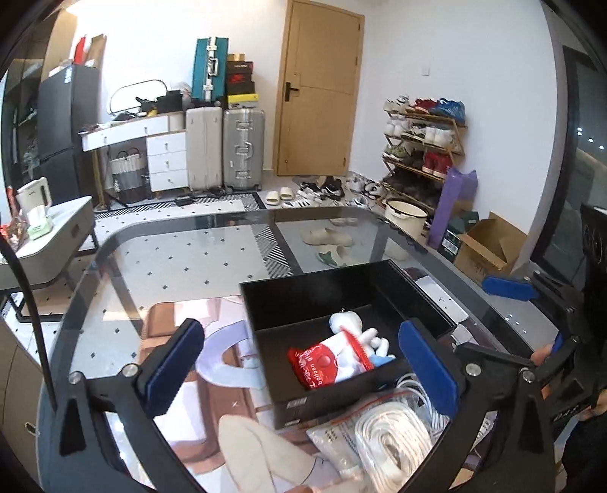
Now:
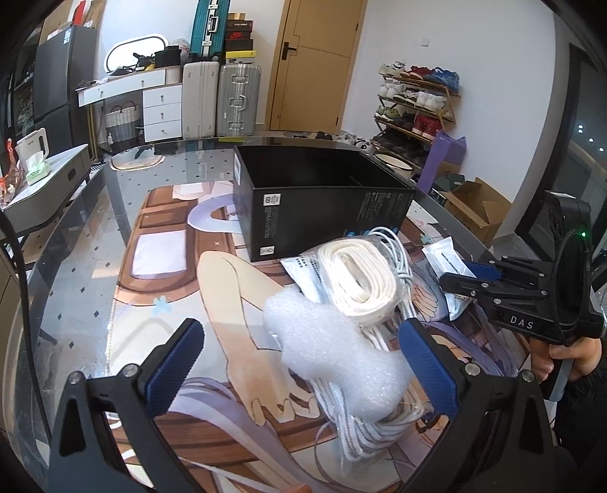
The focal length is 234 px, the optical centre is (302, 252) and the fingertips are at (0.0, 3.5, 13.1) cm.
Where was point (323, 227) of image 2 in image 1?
[351, 395]
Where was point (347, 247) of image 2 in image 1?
[385, 421]
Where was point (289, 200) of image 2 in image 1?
[315, 396]
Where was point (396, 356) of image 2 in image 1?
out of view
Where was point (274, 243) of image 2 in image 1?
[299, 417]
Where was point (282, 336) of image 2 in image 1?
out of view
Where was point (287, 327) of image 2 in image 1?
out of view
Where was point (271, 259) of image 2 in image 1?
[295, 425]
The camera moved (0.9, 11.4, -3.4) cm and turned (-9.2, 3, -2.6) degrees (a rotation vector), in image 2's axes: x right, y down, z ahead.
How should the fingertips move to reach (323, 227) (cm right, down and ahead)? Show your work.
Match in image 1: (351, 395)
Lens distortion: too large to triangulate
Estimated depth ~ 21.4 cm
Right of the camera = (x - centre x) * depth / focal length = (323 - 302) * 21.4 / 234 = 1.9 cm
Down from the camera = (y - centre y) * depth / focal length = (227 - 252) * 21.4 / 234 = -2.3 cm
From the fingertips = (right, down, depth) - fingertips = (1.9, -2.3, 21.4) - (0.0, 3.5, 13.1) = (1.9, -5.8, 8.3) cm
If I closed now, would that point be between the fingertips? no
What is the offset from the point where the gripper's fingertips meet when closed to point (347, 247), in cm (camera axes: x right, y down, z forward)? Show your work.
Match in image 1: (385, 421)
Lens distortion: too large to triangulate
Estimated depth ~ 18.9 cm
Right of the camera = (x - centre x) * depth / focal length = (347 - 302) * 18.9 / 234 = 3.6 cm
Down from the camera = (y - centre y) * depth / focal length = (247 - 252) * 18.9 / 234 = -0.4 cm
From the fingertips = (right, down, depth) - fingertips = (3.6, -0.4, 18.9) - (0.0, 3.5, 13.1) = (3.6, -3.9, 5.8) cm
If I closed now, would that point be between the fingertips? no
